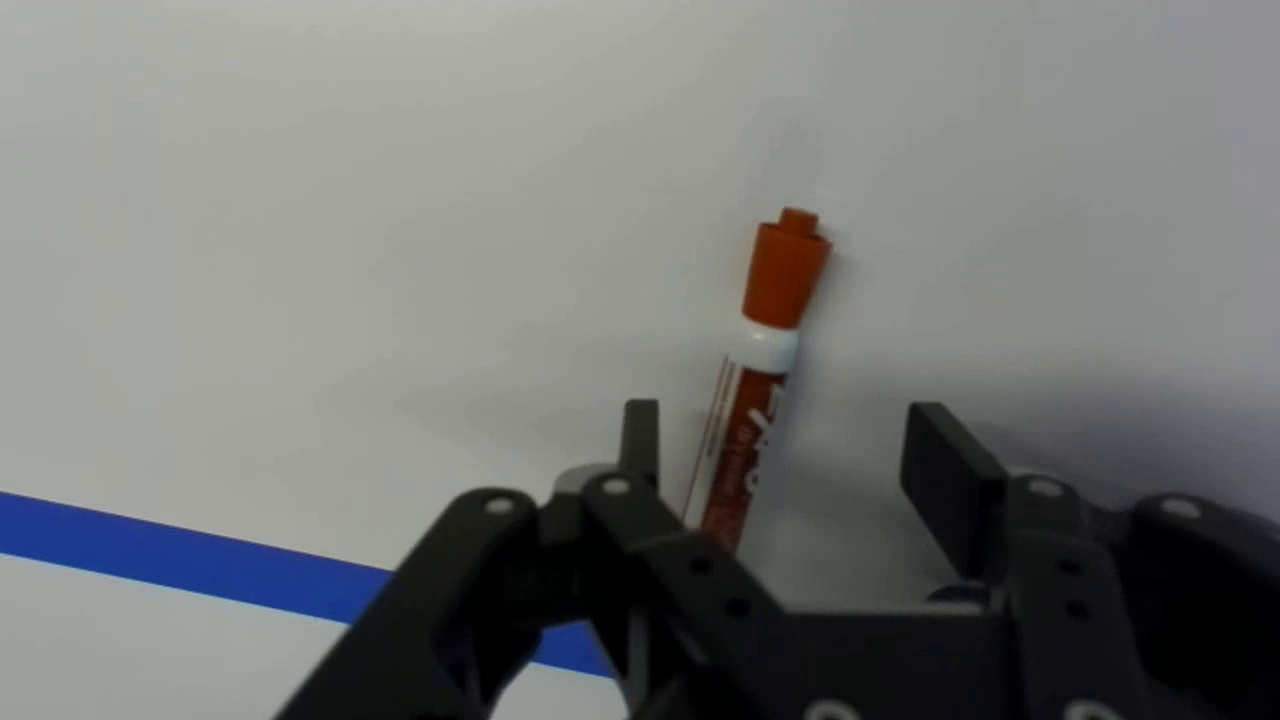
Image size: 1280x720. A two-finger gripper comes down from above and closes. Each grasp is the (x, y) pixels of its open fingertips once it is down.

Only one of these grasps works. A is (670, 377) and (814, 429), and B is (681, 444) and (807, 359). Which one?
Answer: A

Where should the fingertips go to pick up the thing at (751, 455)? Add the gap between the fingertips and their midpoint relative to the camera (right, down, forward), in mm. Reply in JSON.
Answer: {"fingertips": [[657, 358], [850, 403]], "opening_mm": 54, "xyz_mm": [30, 5, 201]}

